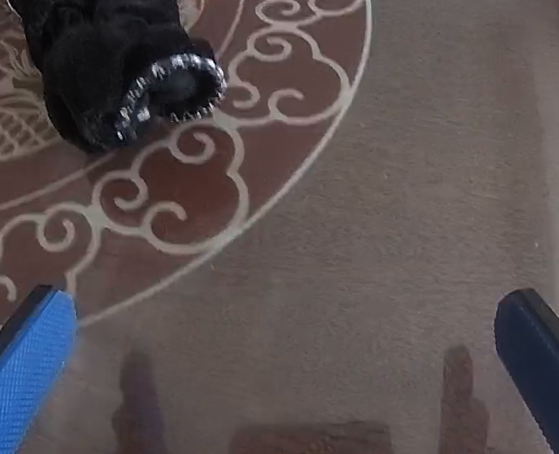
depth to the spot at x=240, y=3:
20.2 cm
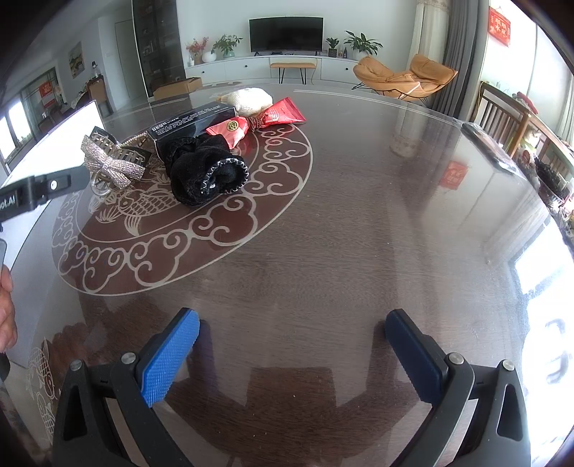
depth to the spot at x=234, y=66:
202.2 cm
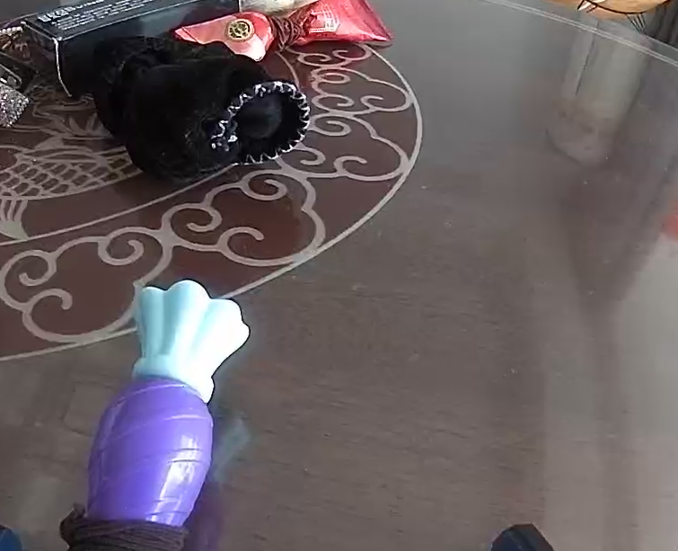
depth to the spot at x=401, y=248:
17.9 cm
